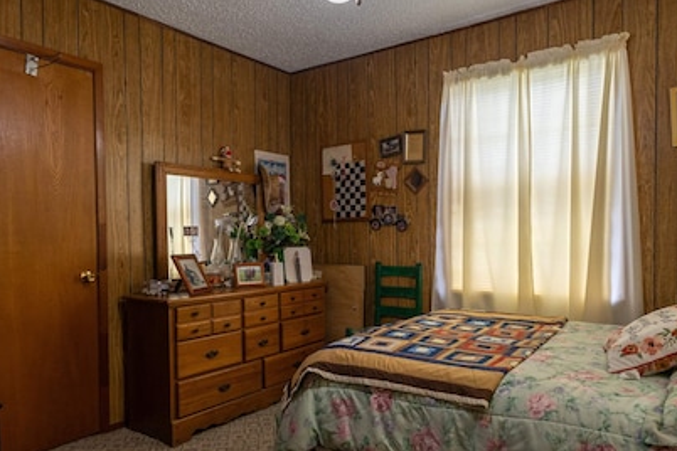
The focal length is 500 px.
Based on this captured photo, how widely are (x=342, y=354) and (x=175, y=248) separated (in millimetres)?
1733

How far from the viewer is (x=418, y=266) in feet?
12.2

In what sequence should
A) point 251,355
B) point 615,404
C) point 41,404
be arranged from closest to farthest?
point 615,404
point 41,404
point 251,355

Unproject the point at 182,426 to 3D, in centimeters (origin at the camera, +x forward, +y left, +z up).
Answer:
(282, 90, -117)

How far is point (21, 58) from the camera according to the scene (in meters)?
2.69

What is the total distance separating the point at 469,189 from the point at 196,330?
6.62 feet

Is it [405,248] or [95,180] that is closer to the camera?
[95,180]

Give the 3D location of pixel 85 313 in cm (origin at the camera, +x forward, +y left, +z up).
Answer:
(291, 151, -53)

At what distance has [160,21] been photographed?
3338mm

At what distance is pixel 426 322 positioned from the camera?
275 cm

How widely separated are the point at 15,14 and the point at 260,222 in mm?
1988

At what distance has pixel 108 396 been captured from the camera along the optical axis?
9.82 feet

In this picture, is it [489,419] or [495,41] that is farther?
[495,41]

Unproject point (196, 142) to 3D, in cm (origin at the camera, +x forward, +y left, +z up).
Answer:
(363, 104, 60)

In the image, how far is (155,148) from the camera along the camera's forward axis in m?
3.35

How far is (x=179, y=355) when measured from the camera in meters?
2.83

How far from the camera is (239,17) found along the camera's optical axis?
3298mm

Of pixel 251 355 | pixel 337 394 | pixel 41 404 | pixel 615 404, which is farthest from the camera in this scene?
pixel 251 355

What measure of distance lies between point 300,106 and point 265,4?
1.31 m

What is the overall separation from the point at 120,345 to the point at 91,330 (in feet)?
0.72

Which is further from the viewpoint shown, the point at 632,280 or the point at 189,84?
the point at 189,84

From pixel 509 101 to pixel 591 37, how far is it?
56cm

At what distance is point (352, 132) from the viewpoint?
4065 millimetres
